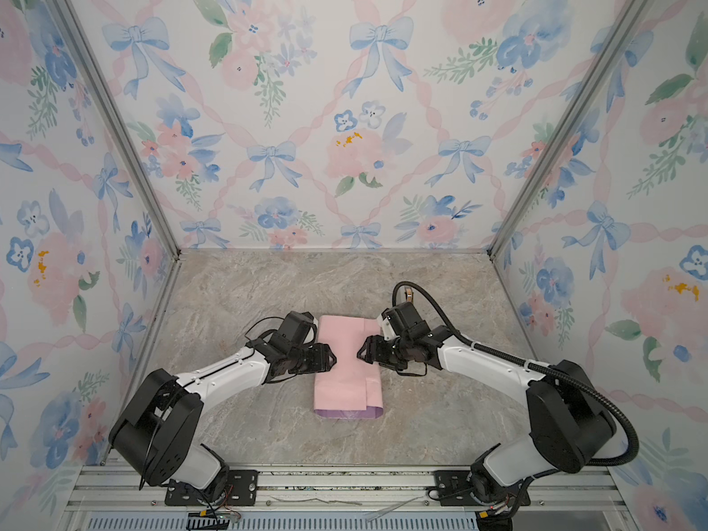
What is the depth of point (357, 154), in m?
1.003
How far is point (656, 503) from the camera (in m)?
0.676
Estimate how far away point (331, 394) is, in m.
0.825
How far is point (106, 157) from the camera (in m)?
0.887
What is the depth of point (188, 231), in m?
1.212
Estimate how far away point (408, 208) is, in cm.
115.3
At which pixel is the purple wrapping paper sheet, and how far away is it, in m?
(352, 388), 0.837 m
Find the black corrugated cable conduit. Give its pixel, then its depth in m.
(471, 341), 0.591 m
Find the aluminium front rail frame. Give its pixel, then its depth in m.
(603, 495), 0.757 m
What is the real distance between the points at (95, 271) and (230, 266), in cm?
44.4
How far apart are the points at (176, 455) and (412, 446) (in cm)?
58.5
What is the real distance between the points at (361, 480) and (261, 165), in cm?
90.1
